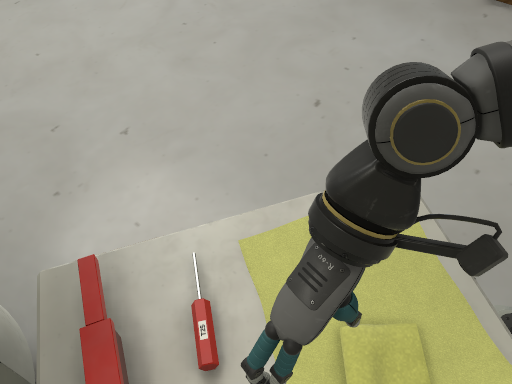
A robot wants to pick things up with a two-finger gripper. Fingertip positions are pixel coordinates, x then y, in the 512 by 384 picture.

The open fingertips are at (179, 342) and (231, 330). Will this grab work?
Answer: Yes

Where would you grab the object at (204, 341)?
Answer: [[187, 339], [223, 331]]

